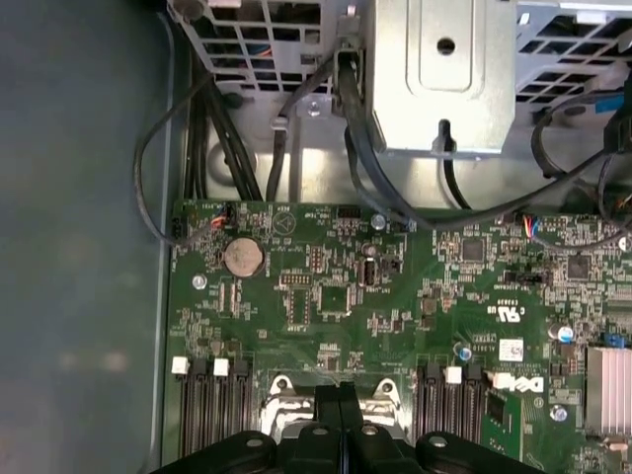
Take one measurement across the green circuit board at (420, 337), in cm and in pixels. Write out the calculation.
True span: about 23.4 cm
Opposite edges: (167, 331), (601, 342)
Span in the image = sqrt((601 - 167)^2 + (342 - 331)^2) = 434 px
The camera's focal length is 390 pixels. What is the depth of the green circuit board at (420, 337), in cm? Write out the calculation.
Distance = focal length * true span / span in the image = 390 * 23.4 / 434 = 21.0 cm
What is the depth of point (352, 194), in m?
0.23
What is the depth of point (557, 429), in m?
0.21
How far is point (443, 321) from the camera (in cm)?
21.0
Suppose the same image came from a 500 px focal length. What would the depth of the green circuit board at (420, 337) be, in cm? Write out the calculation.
Distance = focal length * true span / span in the image = 500 * 23.4 / 434 = 27.0 cm
